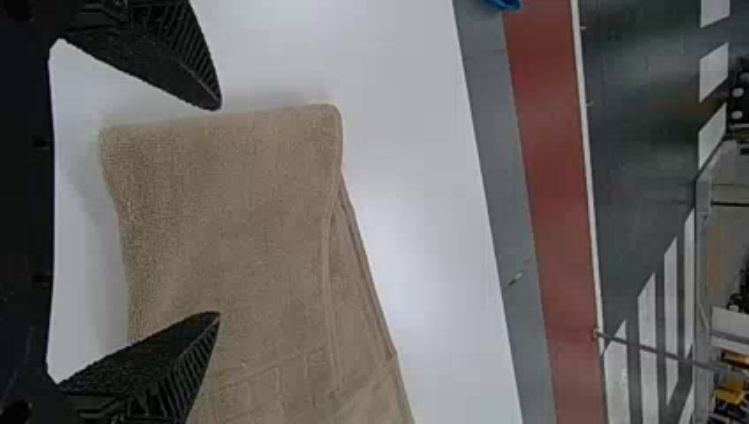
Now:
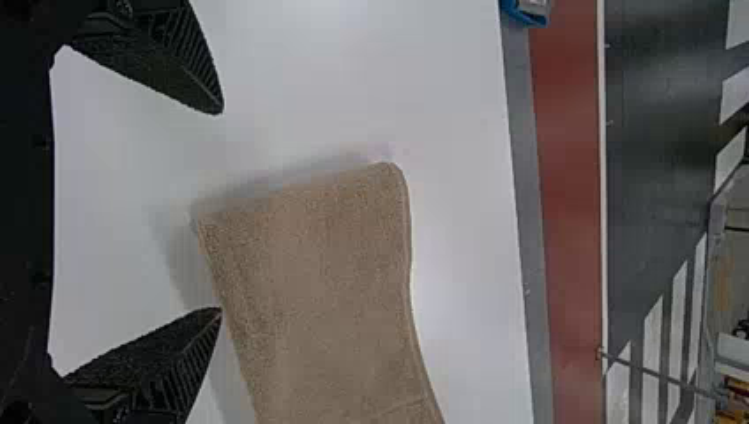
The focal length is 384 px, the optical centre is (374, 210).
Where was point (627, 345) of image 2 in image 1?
[623, 324]
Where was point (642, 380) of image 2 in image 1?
[639, 358]
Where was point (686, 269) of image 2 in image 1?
[676, 246]
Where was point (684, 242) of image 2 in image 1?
[672, 220]
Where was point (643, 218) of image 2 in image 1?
[630, 197]
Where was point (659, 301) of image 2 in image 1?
[652, 278]
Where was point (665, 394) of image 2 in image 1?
[663, 370]
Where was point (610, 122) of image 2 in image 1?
[591, 102]
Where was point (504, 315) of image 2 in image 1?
[475, 278]
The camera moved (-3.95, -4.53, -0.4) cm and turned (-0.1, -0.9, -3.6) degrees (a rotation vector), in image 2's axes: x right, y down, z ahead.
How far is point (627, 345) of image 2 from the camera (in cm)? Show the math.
Same point in image 1: (623, 324)
Lens distortion: small
Corrected for the turn = (623, 324) rotated by (0.1, 0.9, 3.6) degrees = (624, 340)
Disparity in y = 340 − 345 = -5 px, too small to triangulate
Depth ≈ 346.6 cm
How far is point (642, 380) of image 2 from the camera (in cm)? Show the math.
Same point in image 1: (639, 358)
Lens distortion: small
Corrected for the turn = (639, 358) rotated by (0.1, 0.9, 3.6) degrees = (638, 376)
Disparity in x = 638 − 642 = -4 px, too small to triangulate
Depth ≈ 377.8 cm
